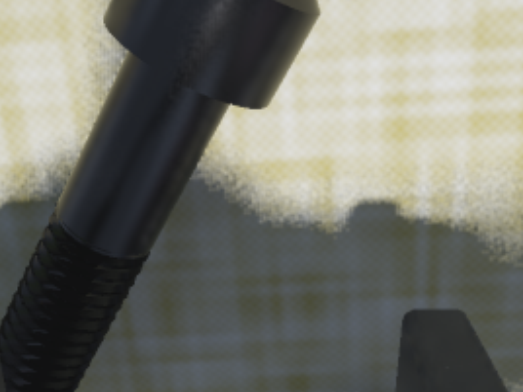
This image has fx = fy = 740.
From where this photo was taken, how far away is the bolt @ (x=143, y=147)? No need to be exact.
Maybe 0.12m.
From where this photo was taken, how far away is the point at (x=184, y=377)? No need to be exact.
Maybe 0.17m.
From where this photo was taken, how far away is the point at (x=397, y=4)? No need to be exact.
Maybe 0.14m.
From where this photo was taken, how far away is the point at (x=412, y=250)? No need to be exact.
Maybe 0.16m.
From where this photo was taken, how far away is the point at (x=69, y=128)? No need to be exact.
Maybe 0.15m.
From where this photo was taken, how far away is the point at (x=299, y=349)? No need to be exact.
Maybe 0.17m.
